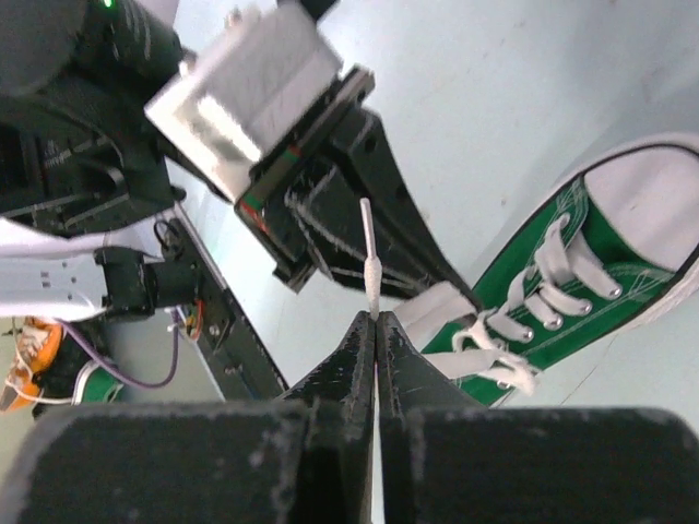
- Which of the two, point <464, 285> or point <152, 59>, is further from the camera?
Options: point <152, 59> | point <464, 285>
- point <464, 285>
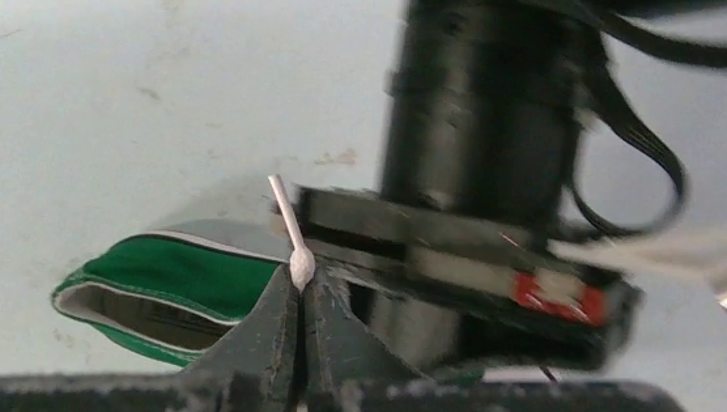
- Which of the two, point <100, 35> or point <366, 368>, is further from the camera?
Options: point <366, 368> | point <100, 35>
- point <100, 35>
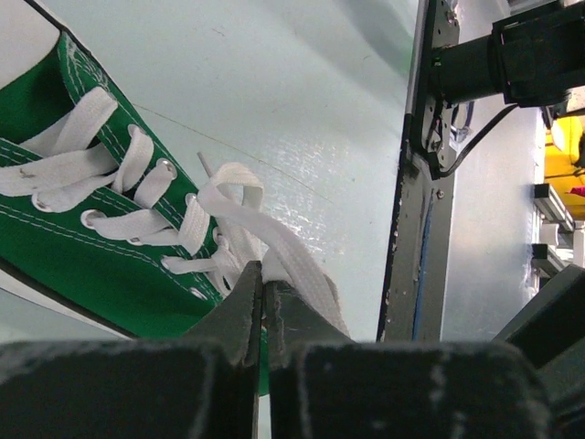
- Which of the two, point <121, 49> or point <239, 57>, is further from the camera?
Options: point <239, 57> | point <121, 49>
- point <239, 57>
